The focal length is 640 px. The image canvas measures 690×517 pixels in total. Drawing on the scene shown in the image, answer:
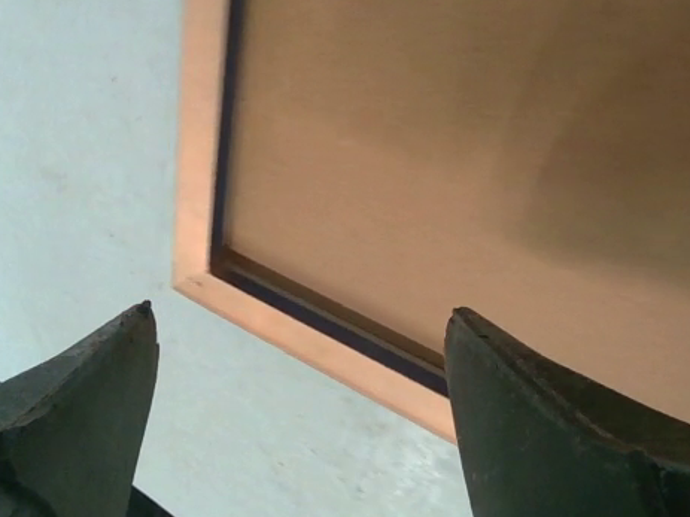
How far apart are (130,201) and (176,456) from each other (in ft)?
0.44

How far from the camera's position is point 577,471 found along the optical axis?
80 millimetres

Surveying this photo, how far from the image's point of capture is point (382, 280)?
19.8cm

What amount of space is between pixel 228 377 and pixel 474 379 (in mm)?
159

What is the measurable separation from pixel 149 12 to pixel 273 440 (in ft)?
0.56

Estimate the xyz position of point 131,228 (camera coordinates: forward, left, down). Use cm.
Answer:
(25.4, 8.6, -1.2)

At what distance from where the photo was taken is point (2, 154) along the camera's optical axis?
277mm

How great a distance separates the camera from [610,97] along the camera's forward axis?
147 millimetres

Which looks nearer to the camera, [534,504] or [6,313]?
[534,504]

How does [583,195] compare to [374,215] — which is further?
[374,215]

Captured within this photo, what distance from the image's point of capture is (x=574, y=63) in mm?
147

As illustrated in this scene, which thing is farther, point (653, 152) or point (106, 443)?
point (653, 152)

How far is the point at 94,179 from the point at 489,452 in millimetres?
197

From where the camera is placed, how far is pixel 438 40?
0.16m

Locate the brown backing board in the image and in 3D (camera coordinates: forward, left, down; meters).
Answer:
(564, 112), at (0.153, -0.051, -0.034)

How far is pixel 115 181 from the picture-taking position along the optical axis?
9.70 inches

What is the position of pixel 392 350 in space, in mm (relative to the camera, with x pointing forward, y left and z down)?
(205, -15, 29)

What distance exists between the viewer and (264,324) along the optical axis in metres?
0.21
